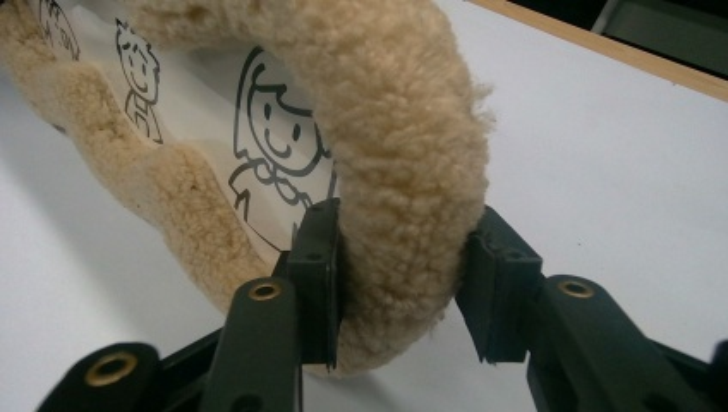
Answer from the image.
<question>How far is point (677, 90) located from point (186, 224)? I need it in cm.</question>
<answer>37.5 centimeters</answer>
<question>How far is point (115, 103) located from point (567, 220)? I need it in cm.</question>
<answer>23.3 centimeters</answer>
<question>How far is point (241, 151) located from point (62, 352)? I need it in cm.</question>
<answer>9.9 centimeters</answer>
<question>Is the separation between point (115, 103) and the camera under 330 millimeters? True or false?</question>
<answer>true</answer>
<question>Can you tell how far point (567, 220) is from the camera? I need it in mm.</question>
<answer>196 millimeters</answer>
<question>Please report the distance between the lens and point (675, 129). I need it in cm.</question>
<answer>26.3 centimeters</answer>
